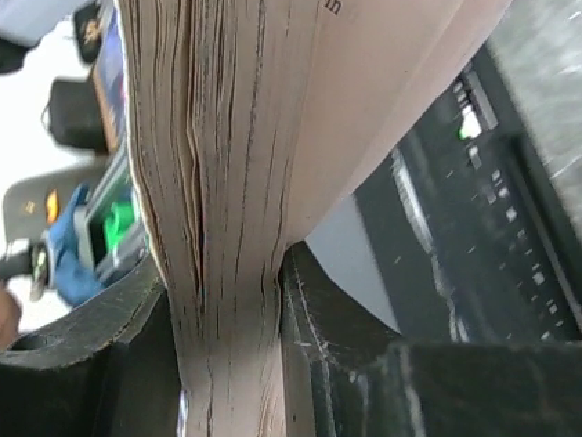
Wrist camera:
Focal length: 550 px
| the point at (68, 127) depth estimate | 2127 millimetres |
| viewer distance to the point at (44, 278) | 937 millimetres |
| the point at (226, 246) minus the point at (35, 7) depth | -321 millimetres |
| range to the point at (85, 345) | 72 millimetres |
